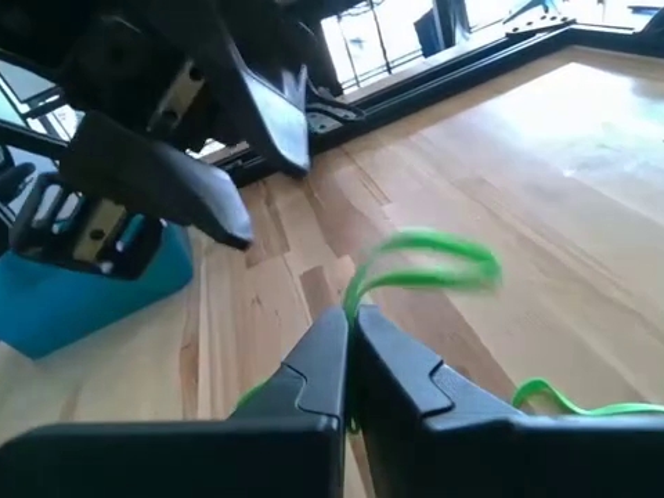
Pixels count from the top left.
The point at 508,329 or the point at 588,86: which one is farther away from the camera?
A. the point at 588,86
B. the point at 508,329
A
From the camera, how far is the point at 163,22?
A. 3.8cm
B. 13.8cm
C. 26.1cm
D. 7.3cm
B
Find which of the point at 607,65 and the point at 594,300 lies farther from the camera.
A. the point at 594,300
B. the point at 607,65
B
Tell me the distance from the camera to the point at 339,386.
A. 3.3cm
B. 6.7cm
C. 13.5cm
B
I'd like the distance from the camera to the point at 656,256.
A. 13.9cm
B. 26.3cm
B
